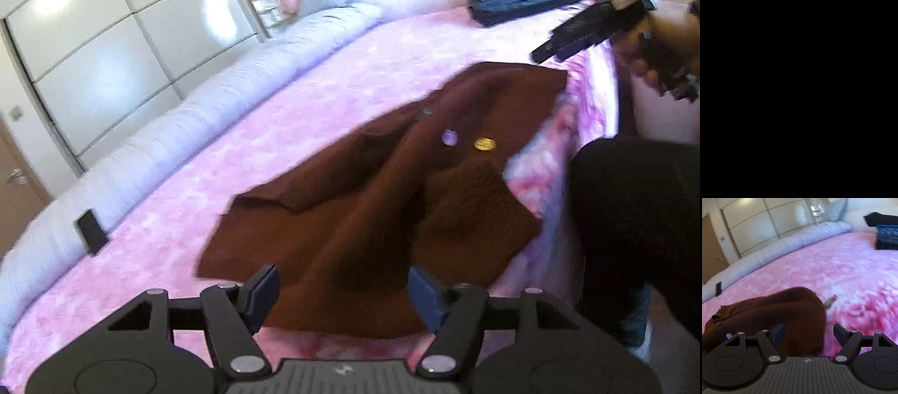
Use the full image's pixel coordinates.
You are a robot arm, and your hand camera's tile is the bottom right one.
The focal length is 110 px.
<question>How far does the camera sit from the spot at 769,211 (centimetres)?</question>
<answer>The depth is 188 cm.</answer>
<question>Report the depth value at the spot at 794,216. (in centimetres)</question>
<answer>207 cm.</answer>
<question>Which is nearer in depth, the spot at 781,221 or the spot at 843,215?</question>
<answer>The spot at 843,215, by the look of it.</answer>
<question>distance camera the spot at 770,237
(in centimetres)</question>
<answer>That's 217 cm.</answer>
<question>The spot at 778,216 is how far from the camera (centimetres)?</question>
<answer>It's 199 cm away.</answer>
<question>The spot at 759,242: less than 100 cm from camera?</question>
<answer>No</answer>
<question>need distance the spot at 769,211 to the spot at 781,221
(in centimetres)</question>
<answer>About 38 cm apart.</answer>
